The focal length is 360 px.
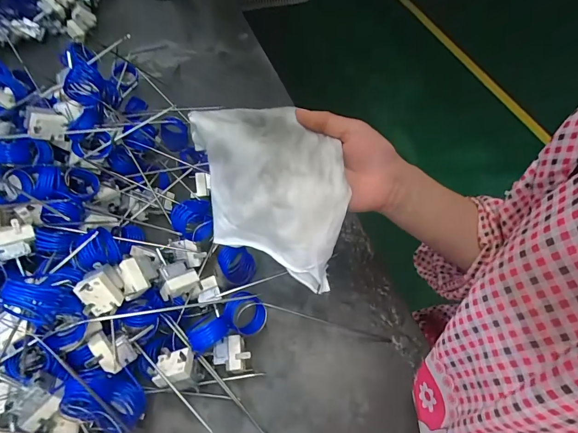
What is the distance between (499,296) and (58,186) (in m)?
0.439

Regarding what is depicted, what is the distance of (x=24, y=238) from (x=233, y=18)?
1.798 ft

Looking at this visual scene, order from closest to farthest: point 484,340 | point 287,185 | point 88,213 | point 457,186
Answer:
point 484,340, point 287,185, point 88,213, point 457,186

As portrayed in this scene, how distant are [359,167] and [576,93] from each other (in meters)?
1.119

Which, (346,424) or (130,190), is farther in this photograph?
(130,190)

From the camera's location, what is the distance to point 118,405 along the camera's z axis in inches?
13.67

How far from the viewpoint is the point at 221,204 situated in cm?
33.1

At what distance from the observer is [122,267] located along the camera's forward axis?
363 millimetres

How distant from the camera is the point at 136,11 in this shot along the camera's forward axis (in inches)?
30.37

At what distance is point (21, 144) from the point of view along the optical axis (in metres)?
0.392

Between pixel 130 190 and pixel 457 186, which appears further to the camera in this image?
pixel 457 186

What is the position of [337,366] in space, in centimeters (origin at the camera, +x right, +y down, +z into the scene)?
(5.3, 16.4, 39.4)

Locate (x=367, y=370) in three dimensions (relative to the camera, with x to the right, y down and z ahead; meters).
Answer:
(0.085, 0.167, 0.390)

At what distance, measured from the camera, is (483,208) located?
0.357 m

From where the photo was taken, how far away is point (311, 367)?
1.290 feet

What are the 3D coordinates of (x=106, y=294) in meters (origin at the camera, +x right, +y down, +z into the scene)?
(-0.171, 0.074, 0.337)

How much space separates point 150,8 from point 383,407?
2.768 ft

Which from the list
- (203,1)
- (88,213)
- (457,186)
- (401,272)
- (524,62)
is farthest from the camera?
(457,186)

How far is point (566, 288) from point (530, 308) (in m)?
0.022

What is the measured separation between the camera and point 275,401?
37.5cm

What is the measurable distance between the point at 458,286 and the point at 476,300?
0.144 metres

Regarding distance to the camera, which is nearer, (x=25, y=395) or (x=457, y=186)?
(x=25, y=395)

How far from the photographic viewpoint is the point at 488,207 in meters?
0.358
